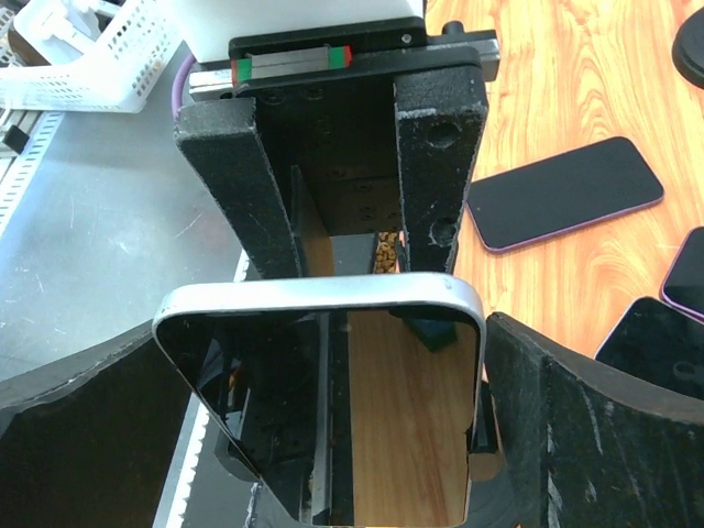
Depth-wise, which is further back, the point at 535,316 or the point at 12,28?
the point at 12,28

Using depth, how far is the point at 132,254 from the point at 554,39?
48.7 cm

In this picture, how far from the camera is the point at 132,254?
49.2 cm

The point at 554,39: more than 20 cm from the lens or not?
yes

Would you say the point at 264,425 lies more than 28 cm from where the camera is?
no

Along the viewing direction, how far away is the point at 251,275?
43.9 cm

